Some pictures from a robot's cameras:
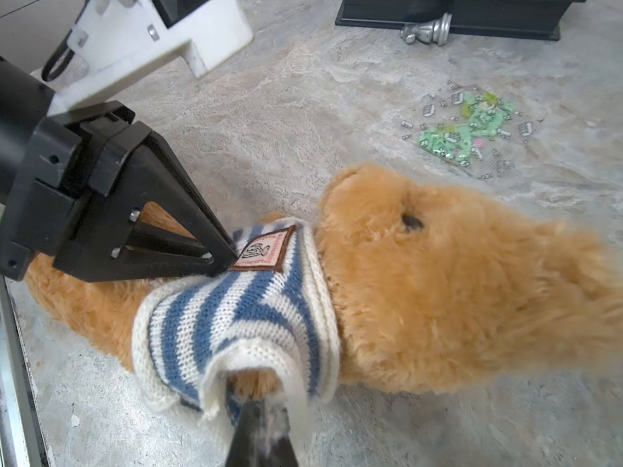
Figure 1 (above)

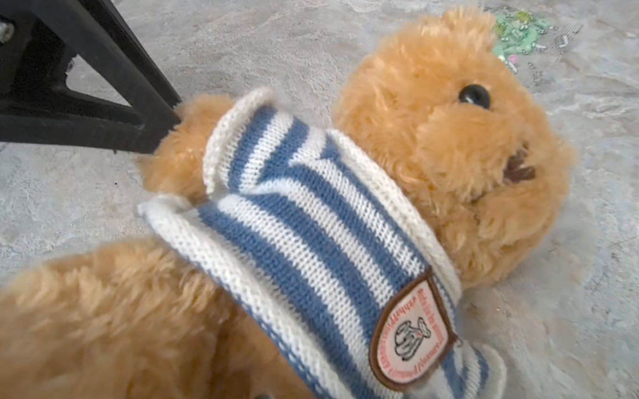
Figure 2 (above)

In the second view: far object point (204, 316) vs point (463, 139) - point (463, 139)
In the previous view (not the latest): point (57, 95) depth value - 4 inches
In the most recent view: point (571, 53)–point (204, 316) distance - 14 inches
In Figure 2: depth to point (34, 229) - 11 inches
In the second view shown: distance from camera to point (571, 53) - 12 inches
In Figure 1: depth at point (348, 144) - 13 inches
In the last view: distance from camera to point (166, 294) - 4 inches
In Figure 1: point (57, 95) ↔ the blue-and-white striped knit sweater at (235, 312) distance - 4 inches
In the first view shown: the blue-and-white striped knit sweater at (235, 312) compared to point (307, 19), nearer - the blue-and-white striped knit sweater at (235, 312)
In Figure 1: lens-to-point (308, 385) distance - 5 inches
